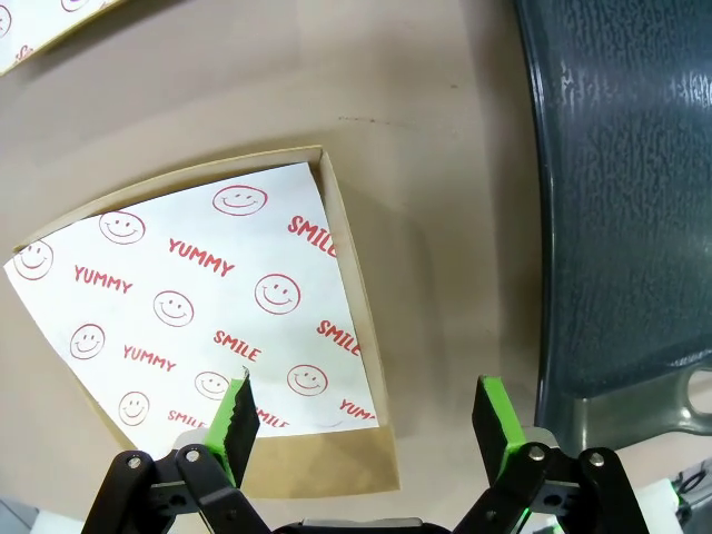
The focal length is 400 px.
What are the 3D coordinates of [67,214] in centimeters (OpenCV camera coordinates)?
(-12.5, -2.6, 13.8)

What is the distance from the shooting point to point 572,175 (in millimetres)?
125

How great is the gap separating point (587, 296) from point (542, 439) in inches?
2.85

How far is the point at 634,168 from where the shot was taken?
122mm

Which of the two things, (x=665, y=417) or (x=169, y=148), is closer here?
(x=169, y=148)

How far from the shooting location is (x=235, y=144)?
0.419 feet

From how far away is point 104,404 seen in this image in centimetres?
14.7

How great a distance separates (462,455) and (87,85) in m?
0.237

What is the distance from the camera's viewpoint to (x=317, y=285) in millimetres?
146

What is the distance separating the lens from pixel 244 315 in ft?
0.500

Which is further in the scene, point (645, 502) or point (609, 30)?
point (645, 502)

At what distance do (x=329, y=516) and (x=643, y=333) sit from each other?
20.2 centimetres

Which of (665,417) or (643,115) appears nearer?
(643,115)

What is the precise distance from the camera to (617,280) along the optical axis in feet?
0.467

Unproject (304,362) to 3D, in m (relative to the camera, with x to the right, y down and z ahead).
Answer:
(-0.023, 0.035, 0.162)

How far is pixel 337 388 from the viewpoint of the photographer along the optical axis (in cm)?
16.7

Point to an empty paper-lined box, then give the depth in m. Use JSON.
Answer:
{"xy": [200, 324], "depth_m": 0.154}

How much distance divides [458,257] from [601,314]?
0.070 meters
